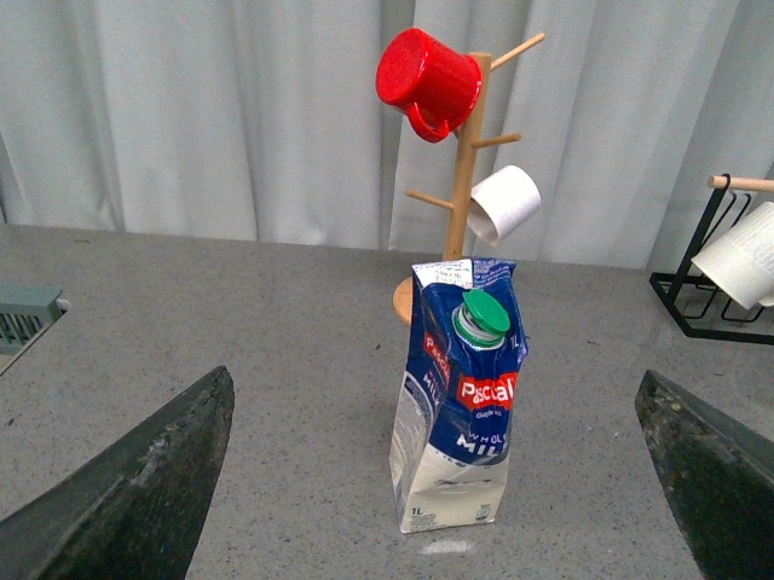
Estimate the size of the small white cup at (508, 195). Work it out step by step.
Actual size ~ 8.6 cm
Edge pixels: (472, 229), (529, 177)
Apparent size = sqrt((529 - 472)**2 + (229 - 177)**2) = 77 px
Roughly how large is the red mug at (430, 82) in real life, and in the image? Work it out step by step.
Actual size ~ 9.3 cm
Edge pixels: (389, 43), (467, 116)
Apparent size = sqrt((467 - 389)**2 + (116 - 43)**2) = 107 px
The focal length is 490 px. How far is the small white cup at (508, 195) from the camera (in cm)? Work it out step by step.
Distance from the camera = focal length * actual size / apparent size = 490 * 8.6 / 77 = 54.7 cm
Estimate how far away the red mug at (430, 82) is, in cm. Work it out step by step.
Distance from the camera = focal length * actual size / apparent size = 490 * 9.3 / 107 = 42.6 cm
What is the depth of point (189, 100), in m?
0.611
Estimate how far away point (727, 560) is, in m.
0.077
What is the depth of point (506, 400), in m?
0.268
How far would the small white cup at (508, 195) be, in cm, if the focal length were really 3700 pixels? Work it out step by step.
Distance from the camera = focal length * actual size / apparent size = 3700 * 8.6 / 77 = 413.2 cm
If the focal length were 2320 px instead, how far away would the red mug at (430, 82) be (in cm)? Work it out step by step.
Distance from the camera = focal length * actual size / apparent size = 2320 * 9.3 / 107 = 201.6 cm
